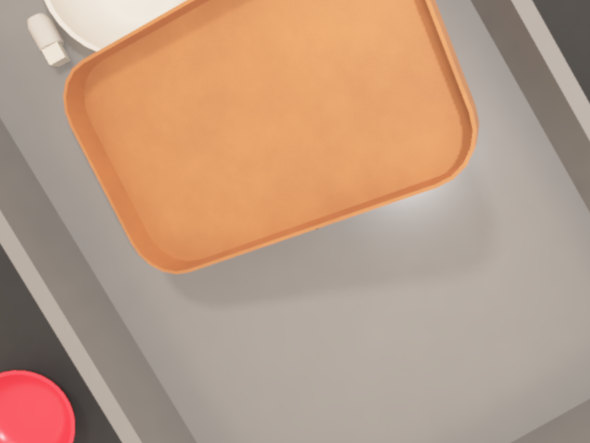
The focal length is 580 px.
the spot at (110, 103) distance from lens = 40.6 centimetres
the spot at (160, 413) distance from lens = 47.0 centimetres
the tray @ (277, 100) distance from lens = 36.1 centimetres
